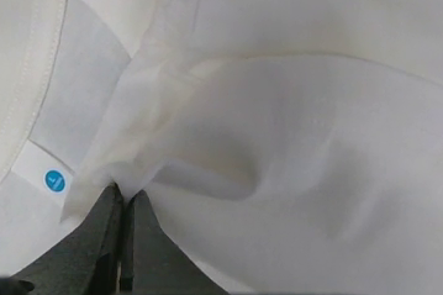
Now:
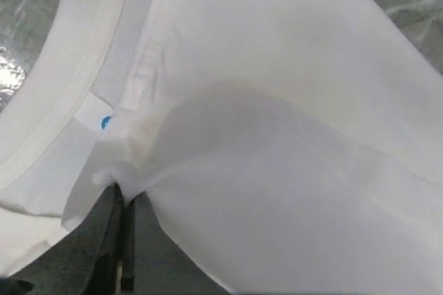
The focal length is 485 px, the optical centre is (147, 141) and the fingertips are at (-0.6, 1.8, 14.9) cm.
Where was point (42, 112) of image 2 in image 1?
out of view
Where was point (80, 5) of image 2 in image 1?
[7, 32]
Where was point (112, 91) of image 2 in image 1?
[57, 140]
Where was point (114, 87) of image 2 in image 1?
[57, 134]
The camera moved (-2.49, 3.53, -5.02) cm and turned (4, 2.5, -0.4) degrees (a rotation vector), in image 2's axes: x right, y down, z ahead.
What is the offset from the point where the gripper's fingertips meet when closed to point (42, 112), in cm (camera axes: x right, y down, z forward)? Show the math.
Match in image 1: out of view, so can't triangulate
Estimated depth ≈ 23.4 cm
Right of the camera = (x − centre x) × depth / focal length = (42 − 147) × 23.4 / 485 = -5.1 cm
Down from the camera = (y − centre y) × depth / focal length = (112 − 141) × 23.4 / 485 = -1.4 cm
Offset = (right, down, depth) − fingertips = (-5.1, -1.4, 23.4) − (-0.6, 1.8, 14.9) = (-4.5, -3.2, 8.5) cm
Between the fingers? no
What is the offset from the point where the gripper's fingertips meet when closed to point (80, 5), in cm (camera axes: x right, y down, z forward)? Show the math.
Match in image 1: (7, 32)
Lens distortion: small
With the camera's turn undone = (7, 32) rotated by (-4, -2.5, 0.4) degrees = (-14, 65)
Disparity in x = -14 − 80 = -94 px
Pixels from centre = -14 − 147 = -161 px
Depth = (focal length × move right − pixels from centre × move ahead) / disparity = (485 × (-2.49) − (-161) × (-5.02)) / (-94) = (-1207.65 − 808.22) / (-94) = -2015.87 / (-94) = 21.4 cm
Right of the camera = (x − centre x) × depth / focal length = (80 − 147) × 21.4 / 485 = -3.0 cm
Down from the camera = (y − centre y) × depth / focal length = (5 − 141) × 21.4 / 485 = -6.0 cm
Offset = (right, down, depth) − fingertips = (-3.0, -6.0, 21.4) − (-0.6, 1.8, 14.9) = (-2.4, -7.8, 6.5) cm
Between the fingers? no
